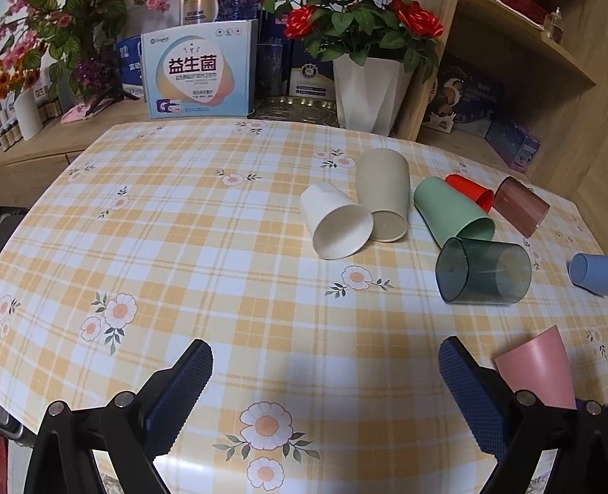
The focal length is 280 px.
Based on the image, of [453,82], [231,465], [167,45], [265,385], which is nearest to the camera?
[231,465]

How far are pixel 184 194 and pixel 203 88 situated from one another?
36.6cm

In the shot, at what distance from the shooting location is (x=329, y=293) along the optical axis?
0.263m

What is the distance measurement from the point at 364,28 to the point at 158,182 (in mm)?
372

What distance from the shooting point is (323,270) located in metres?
0.282

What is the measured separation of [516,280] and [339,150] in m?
0.345

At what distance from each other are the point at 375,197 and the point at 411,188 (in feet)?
0.486

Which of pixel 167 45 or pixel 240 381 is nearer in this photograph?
pixel 240 381

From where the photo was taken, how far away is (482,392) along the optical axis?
0.065 metres

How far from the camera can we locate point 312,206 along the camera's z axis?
0.277m

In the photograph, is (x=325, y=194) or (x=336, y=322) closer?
(x=336, y=322)

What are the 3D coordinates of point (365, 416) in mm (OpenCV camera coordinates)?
(46, 131, 186)

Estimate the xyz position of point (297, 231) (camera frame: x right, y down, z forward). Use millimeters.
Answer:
(-7, -18, 316)

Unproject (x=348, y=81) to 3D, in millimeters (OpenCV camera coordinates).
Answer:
(80, -319, 471)

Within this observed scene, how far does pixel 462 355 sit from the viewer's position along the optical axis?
0.279ft

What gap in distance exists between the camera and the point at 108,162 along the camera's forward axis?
1.318ft

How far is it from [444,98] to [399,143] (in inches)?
11.56

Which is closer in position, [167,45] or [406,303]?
[406,303]

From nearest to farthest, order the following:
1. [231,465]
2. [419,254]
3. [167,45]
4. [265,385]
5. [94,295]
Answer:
[231,465] → [265,385] → [94,295] → [419,254] → [167,45]

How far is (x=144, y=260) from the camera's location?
0.880ft

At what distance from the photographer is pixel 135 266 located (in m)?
0.262

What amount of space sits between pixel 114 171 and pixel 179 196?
0.557 ft

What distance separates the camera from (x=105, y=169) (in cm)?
38.6
